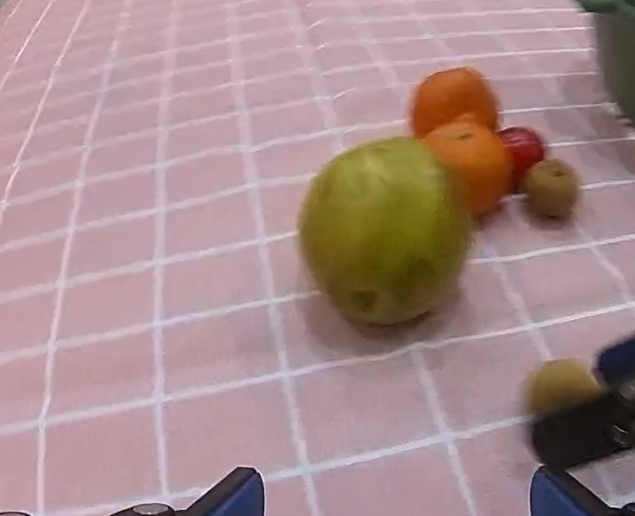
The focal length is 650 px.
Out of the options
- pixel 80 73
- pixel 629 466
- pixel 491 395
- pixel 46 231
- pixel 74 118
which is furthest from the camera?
pixel 80 73

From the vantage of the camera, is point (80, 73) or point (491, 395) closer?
point (491, 395)

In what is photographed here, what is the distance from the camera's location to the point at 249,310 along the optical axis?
255 millimetres

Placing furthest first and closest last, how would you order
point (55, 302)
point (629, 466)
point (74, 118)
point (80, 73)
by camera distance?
point (80, 73) > point (74, 118) > point (55, 302) > point (629, 466)

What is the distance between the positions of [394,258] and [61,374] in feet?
0.453

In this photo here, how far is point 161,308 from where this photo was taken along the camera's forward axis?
26.1 centimetres

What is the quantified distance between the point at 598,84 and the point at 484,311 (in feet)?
0.730

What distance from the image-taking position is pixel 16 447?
0.707 feet

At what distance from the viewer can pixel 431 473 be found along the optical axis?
19.5 cm

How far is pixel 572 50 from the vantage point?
0.418 meters

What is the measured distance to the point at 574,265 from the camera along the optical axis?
25.8 cm

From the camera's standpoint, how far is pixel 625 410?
135mm

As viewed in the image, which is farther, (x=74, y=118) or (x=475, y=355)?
(x=74, y=118)

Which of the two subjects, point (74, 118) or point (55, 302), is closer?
point (55, 302)

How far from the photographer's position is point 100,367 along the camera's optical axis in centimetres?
24.1

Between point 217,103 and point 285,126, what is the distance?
0.183 feet

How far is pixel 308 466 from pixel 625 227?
182mm

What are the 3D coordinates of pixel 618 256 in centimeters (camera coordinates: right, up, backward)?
(13.0, 0.3, -26.1)

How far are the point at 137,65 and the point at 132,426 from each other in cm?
30.8

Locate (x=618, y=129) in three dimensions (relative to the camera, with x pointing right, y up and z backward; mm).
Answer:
(169, 77, -337)

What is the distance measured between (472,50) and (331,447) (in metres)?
0.311

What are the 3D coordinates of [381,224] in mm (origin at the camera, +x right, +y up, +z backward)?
(21, 11, -208)

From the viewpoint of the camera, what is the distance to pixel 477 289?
25.3 cm
